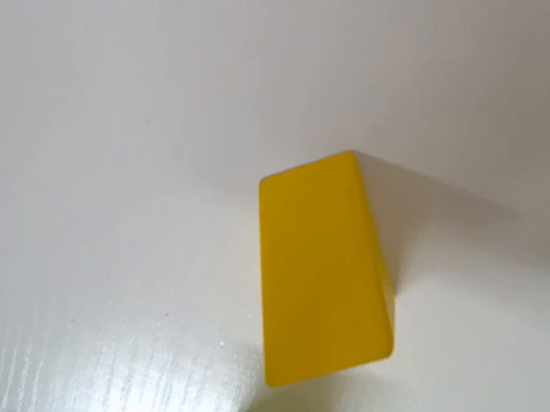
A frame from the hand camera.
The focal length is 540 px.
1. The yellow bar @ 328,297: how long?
5.4 cm.
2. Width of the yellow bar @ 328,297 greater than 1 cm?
Yes.
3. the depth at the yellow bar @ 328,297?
12.4 cm.
